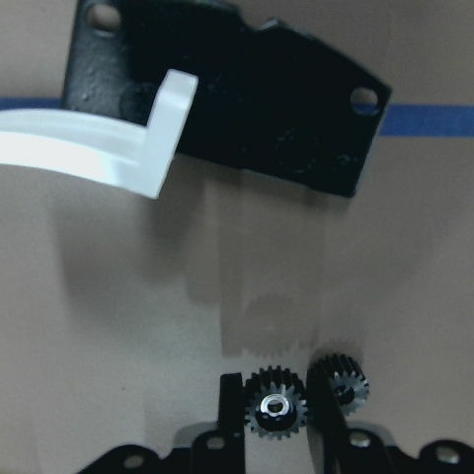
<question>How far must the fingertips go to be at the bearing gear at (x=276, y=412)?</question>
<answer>6 mm</answer>
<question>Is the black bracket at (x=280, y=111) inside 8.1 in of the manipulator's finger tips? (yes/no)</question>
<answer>Yes</answer>
